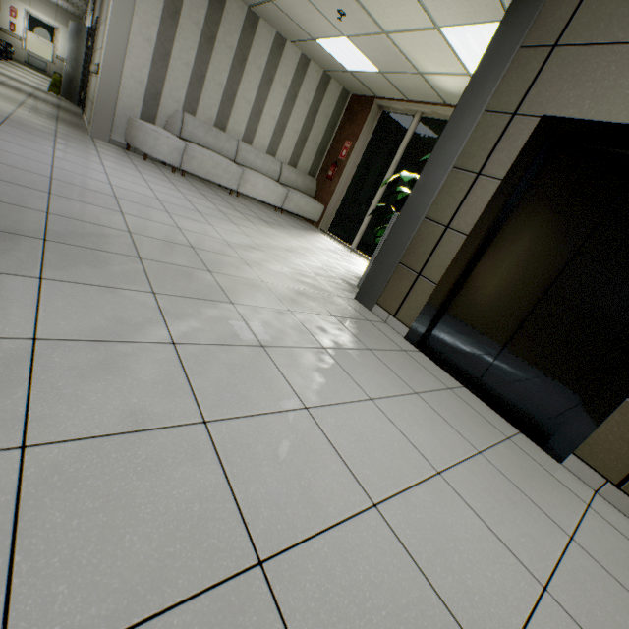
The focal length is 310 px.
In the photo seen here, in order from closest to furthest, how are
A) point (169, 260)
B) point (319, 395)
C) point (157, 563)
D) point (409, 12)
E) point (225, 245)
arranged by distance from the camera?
point (157, 563)
point (319, 395)
point (169, 260)
point (225, 245)
point (409, 12)

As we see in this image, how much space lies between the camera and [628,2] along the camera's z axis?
2.15 metres

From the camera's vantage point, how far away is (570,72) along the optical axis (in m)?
2.36

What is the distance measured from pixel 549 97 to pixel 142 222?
3508mm

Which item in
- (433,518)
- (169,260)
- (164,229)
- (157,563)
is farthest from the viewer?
(164,229)

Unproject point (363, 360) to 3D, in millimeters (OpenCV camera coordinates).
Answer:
(352, 331, 2275)

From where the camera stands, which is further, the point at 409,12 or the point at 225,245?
the point at 409,12

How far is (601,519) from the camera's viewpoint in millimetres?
1773

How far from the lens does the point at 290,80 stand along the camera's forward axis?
7.09 m

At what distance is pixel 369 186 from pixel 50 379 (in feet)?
24.9

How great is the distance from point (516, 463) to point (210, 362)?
6.23 ft

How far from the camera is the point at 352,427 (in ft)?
5.04

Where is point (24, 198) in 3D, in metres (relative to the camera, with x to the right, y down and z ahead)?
(-2.05, -0.82, 2.22)

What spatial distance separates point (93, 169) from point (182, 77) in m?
3.66

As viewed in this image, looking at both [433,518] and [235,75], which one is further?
[235,75]

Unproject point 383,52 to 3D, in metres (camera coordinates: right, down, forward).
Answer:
(1.16, -4.38, 5.26)

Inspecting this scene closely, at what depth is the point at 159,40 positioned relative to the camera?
5.63 metres

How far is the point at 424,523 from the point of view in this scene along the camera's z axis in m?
1.20

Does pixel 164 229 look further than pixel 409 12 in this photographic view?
No

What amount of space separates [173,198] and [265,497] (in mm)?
4267

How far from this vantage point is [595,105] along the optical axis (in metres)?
2.23

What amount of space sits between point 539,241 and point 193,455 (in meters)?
2.83

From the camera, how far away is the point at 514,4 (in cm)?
267
